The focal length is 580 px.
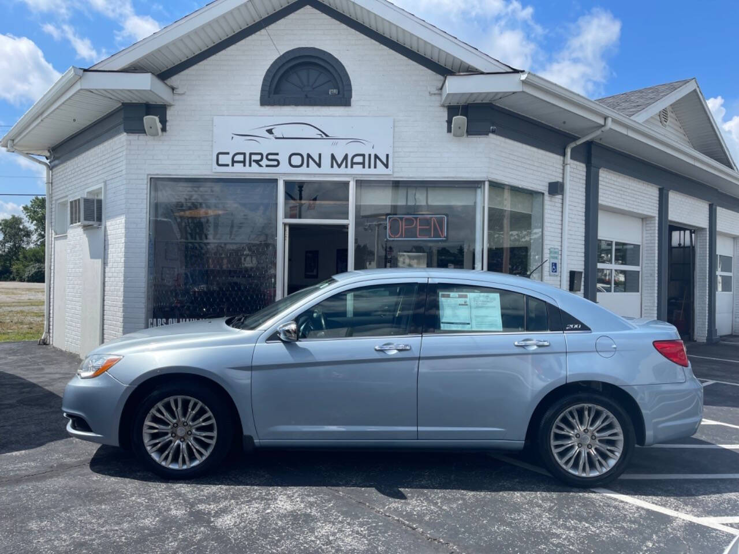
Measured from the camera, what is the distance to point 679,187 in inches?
505

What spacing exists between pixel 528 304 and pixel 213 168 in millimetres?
5417

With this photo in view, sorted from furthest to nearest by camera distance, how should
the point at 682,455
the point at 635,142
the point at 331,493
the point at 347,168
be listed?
the point at 635,142
the point at 347,168
the point at 682,455
the point at 331,493

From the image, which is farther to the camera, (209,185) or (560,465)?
(209,185)

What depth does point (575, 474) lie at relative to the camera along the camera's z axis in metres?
4.40

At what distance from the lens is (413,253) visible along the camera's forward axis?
27.9ft

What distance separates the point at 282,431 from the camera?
4324mm

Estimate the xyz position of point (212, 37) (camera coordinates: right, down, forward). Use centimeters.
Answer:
(-223, -341, 830)

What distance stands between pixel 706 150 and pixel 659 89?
2.75m

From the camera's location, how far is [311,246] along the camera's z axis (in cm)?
1341

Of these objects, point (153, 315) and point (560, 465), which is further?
point (153, 315)

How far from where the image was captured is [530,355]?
440cm

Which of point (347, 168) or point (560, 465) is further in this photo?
point (347, 168)

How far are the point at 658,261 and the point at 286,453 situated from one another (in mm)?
9941

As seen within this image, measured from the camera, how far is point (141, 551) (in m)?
3.30

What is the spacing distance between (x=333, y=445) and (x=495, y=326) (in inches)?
60.3

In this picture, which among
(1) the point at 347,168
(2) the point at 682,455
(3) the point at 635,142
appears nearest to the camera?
(2) the point at 682,455

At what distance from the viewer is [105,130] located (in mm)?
9180

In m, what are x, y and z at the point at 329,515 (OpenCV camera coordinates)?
(-0.26, 1.56, 3.82)

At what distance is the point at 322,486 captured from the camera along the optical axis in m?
4.31

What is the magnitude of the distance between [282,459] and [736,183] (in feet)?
43.7

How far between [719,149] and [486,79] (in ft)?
31.5

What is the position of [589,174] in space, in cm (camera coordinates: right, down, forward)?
(383, -178, 1015)
